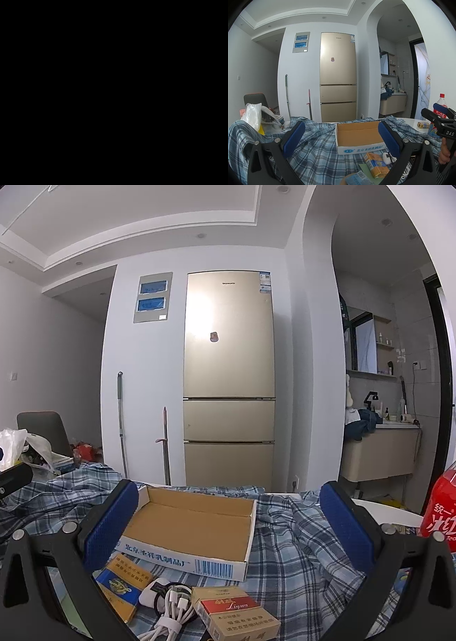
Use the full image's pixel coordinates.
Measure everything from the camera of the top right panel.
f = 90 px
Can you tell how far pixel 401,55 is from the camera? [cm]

176.2 cm

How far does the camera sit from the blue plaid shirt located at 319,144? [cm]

29.9 cm

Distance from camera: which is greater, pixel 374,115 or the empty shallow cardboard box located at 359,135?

pixel 374,115

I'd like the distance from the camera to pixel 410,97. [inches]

64.8 in

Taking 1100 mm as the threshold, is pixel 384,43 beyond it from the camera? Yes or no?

yes

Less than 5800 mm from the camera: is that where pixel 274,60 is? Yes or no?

yes

